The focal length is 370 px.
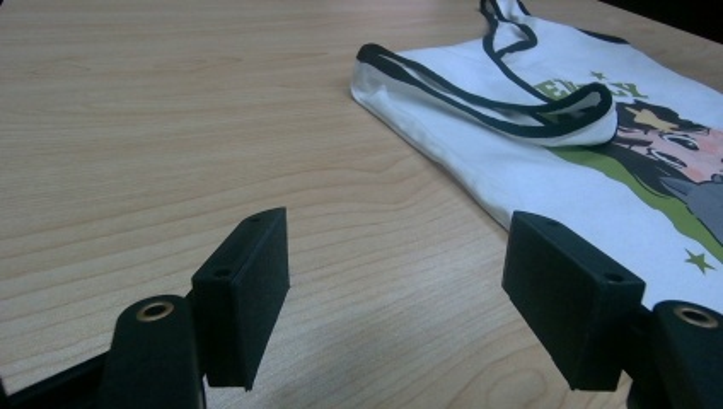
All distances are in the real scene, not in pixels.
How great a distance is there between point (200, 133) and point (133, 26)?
0.182 meters

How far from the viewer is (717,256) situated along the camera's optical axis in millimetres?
176

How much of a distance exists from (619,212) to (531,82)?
15.9cm

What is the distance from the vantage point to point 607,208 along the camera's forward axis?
0.627 feet

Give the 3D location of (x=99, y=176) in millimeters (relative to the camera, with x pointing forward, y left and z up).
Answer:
(174, 124, 14)

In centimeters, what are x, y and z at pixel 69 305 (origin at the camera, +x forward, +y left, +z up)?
(12.6, 10.1, -3.5)

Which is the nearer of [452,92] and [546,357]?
[546,357]

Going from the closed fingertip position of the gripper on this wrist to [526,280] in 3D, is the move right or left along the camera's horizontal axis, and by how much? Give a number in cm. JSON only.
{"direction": "right", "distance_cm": 3.0}

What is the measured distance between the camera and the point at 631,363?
6.6 cm

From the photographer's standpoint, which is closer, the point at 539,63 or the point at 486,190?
the point at 486,190

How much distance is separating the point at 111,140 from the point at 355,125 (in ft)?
0.445

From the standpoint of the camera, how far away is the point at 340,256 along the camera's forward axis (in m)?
0.156

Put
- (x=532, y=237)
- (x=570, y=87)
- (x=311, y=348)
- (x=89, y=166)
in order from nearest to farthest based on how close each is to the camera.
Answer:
(x=532, y=237) < (x=311, y=348) < (x=89, y=166) < (x=570, y=87)

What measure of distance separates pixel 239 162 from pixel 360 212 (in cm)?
7.0

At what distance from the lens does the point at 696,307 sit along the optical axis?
63 millimetres

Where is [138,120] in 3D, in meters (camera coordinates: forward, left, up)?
(0.212, 0.128, 0.049)

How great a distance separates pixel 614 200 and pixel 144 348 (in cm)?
22.0

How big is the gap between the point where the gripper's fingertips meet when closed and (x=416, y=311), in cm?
4.4

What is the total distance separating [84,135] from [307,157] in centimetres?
11.9

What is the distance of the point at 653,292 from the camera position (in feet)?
0.515

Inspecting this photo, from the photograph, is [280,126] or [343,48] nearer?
[280,126]

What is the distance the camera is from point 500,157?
0.214m

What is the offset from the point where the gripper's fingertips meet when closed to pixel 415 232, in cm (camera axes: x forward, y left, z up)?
(5.7, -1.5, -0.5)

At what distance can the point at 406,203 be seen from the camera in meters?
0.185

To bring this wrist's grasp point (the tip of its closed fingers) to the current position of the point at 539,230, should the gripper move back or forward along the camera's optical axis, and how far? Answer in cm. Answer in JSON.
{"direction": "back", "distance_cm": 2.8}

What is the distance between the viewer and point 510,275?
97 mm

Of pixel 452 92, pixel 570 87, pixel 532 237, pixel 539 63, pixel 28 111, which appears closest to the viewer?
pixel 532 237
